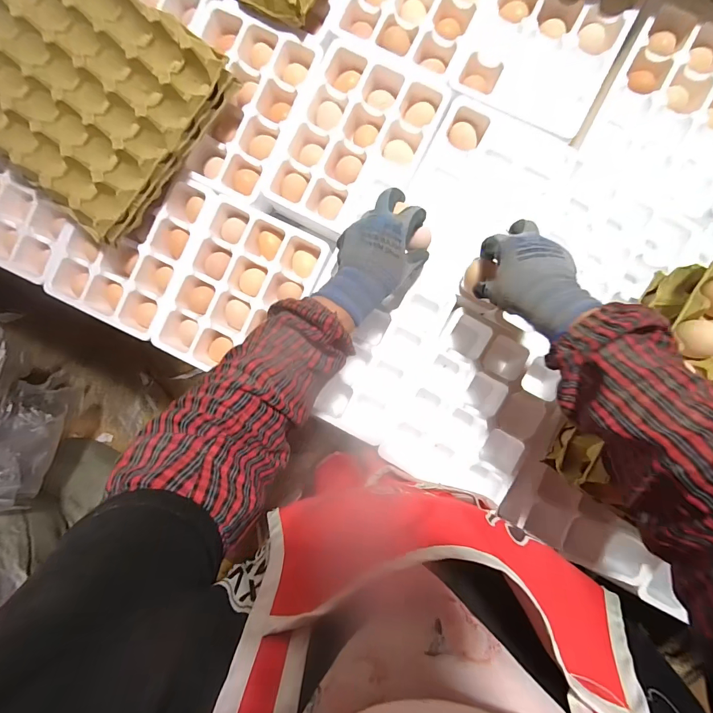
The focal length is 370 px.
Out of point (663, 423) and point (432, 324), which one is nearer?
point (663, 423)

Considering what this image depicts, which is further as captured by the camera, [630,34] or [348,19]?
[348,19]

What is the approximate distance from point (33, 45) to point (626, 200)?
2.679 feet

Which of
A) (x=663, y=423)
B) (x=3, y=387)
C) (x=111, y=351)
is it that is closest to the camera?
(x=663, y=423)

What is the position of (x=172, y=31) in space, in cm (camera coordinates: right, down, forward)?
(-23.6, -41.6, 47.8)

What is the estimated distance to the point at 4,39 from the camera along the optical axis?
19.17 inches

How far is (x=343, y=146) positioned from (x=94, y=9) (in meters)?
0.349

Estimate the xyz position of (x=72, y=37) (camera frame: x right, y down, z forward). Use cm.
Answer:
(-36.8, -41.3, 48.5)

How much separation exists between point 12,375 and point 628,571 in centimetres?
141.2

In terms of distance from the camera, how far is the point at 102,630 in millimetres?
160

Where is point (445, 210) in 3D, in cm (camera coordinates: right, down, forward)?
(13.9, -22.8, 58.6)

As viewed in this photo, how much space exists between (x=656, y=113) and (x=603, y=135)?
8.4 cm

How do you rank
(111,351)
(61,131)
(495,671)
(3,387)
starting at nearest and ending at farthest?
1. (495,671)
2. (61,131)
3. (3,387)
4. (111,351)

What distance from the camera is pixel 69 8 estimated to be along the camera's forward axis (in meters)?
0.467

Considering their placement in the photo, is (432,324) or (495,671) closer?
(495,671)

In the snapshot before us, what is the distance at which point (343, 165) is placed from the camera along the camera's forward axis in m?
0.546

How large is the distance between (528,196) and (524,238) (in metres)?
0.193

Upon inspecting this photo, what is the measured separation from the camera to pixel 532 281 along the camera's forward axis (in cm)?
36.9

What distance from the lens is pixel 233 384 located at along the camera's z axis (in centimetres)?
33.5

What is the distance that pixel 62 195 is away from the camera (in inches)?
19.46

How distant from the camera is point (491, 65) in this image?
52.1 centimetres

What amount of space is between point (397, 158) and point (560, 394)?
414 millimetres

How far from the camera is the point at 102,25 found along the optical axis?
1.535ft
